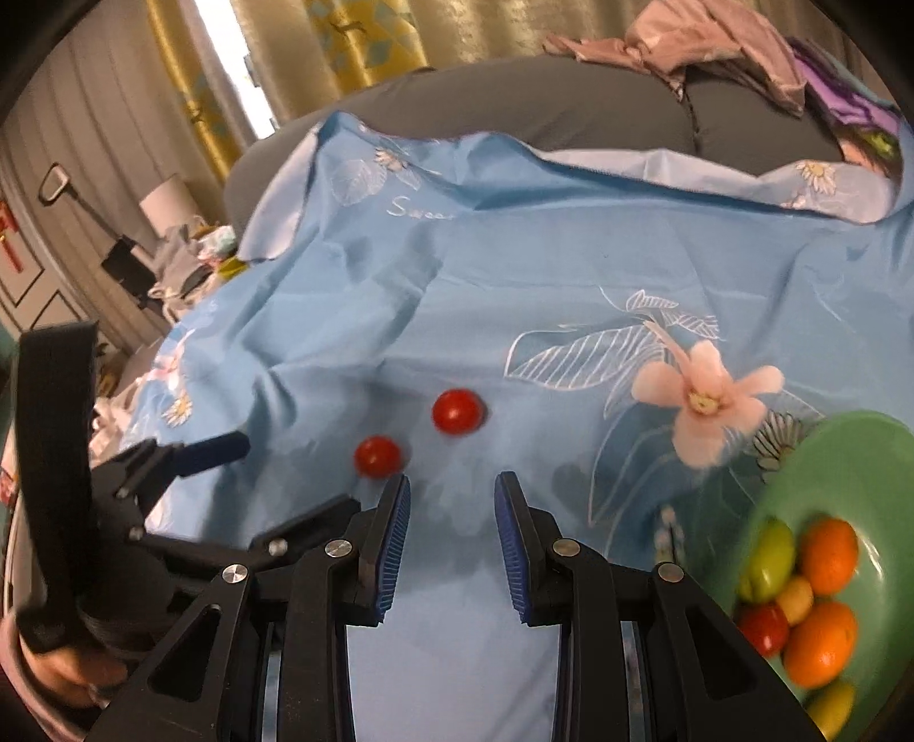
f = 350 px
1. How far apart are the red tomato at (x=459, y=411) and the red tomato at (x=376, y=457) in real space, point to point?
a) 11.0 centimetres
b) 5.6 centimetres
b
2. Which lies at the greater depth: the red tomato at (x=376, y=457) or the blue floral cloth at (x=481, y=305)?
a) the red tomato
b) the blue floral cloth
b
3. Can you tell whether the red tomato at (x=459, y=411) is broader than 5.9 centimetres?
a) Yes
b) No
b
